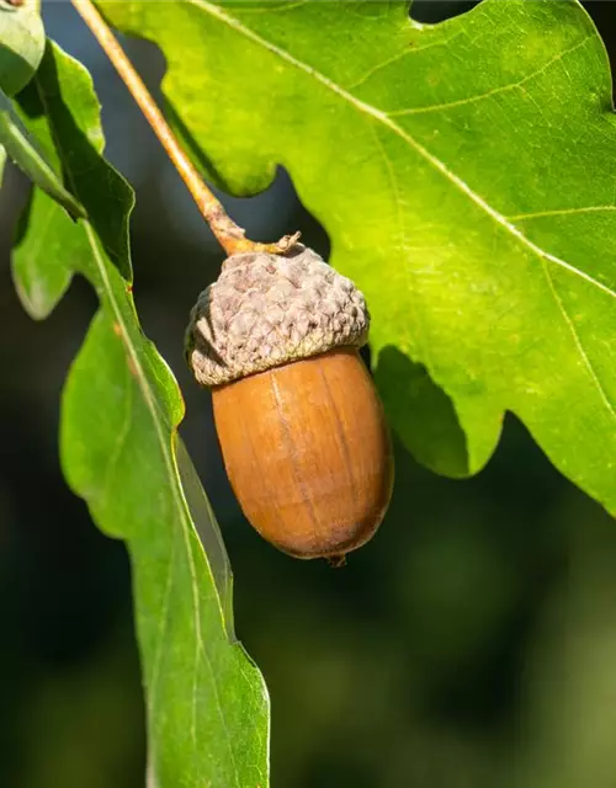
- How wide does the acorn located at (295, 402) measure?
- 1.5 cm
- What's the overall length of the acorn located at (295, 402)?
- 3.0 cm
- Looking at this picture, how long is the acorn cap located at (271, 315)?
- 1.7 cm
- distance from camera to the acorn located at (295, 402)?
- 16.8 cm
